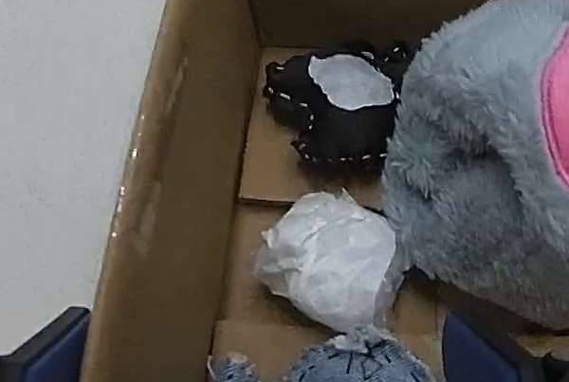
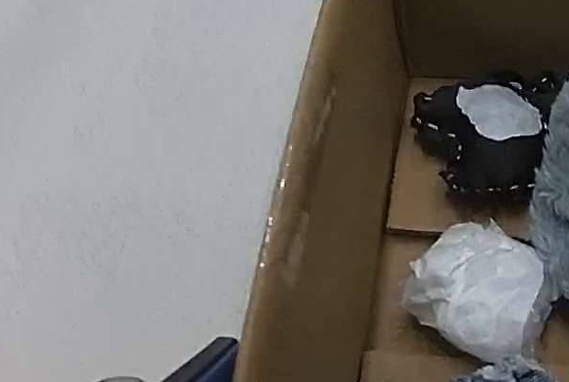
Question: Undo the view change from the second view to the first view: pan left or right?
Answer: left

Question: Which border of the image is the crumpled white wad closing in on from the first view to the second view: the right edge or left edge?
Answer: right edge

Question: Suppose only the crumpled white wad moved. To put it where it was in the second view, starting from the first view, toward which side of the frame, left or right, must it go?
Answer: right

